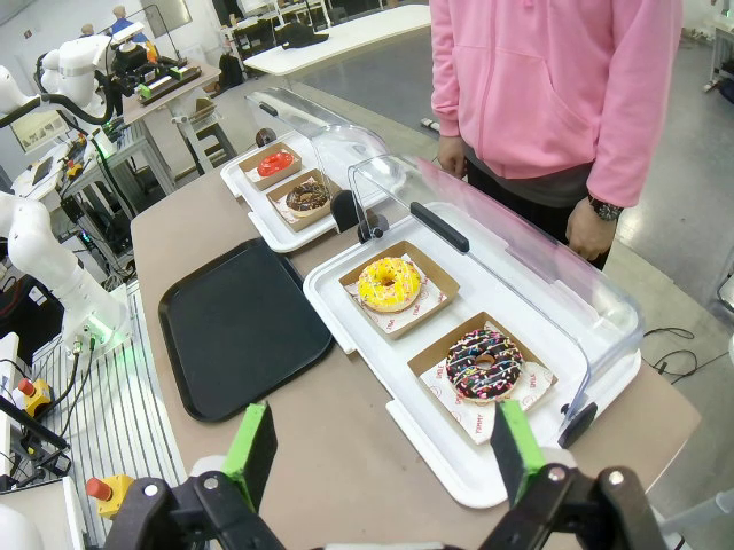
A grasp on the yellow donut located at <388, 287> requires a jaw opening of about 9.2 centimetres.
